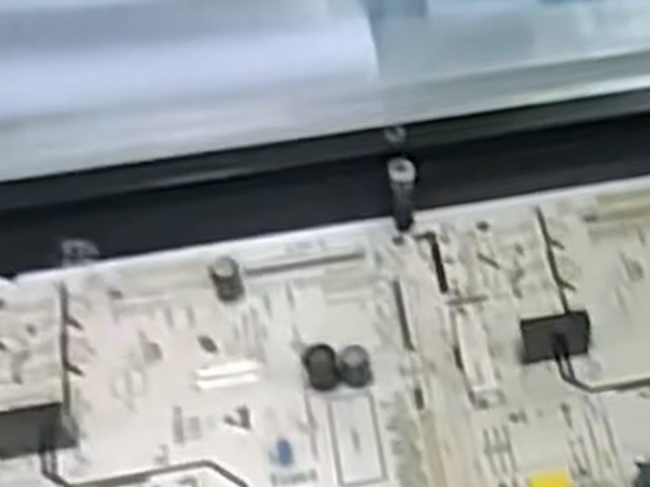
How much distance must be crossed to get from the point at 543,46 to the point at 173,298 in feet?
0.49

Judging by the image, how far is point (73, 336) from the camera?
36.0cm

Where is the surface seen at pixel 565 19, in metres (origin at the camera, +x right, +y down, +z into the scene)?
(0.081, -0.076, 0.394)

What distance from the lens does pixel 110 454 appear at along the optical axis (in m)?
0.34

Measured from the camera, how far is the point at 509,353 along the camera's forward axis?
34.0 cm

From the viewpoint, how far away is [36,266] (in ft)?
1.24

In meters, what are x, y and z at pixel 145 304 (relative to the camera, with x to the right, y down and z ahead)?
(-0.052, 0.019, 0.364)

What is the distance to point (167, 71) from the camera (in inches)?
15.54

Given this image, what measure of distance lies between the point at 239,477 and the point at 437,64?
15.4cm

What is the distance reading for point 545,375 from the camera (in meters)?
0.34

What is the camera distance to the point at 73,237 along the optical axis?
1.249 ft

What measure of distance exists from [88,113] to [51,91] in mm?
12

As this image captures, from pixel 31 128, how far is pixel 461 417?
0.541 feet

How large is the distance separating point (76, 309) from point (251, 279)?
0.05 meters

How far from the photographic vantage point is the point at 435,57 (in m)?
0.40

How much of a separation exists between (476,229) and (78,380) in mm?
125

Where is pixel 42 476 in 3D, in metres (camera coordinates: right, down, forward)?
(-0.075, 0.064, 0.336)

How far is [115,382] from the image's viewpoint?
350 mm
